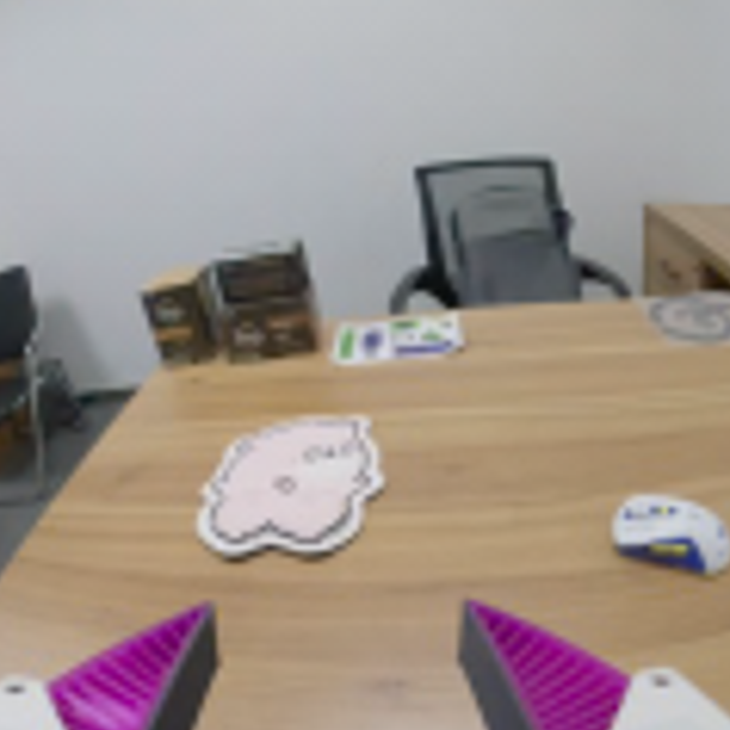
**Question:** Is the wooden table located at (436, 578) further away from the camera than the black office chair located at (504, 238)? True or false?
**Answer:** False.

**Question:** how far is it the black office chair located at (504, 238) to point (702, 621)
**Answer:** About 120 cm.

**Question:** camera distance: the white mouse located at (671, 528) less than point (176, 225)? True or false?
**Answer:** True.

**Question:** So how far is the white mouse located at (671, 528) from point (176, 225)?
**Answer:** About 205 cm.

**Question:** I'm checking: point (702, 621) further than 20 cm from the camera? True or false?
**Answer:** True.

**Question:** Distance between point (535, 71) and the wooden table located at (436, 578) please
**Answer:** About 178 cm.

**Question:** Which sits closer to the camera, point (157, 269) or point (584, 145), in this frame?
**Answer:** Point (584, 145).

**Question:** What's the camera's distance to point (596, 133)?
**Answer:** About 169 cm.

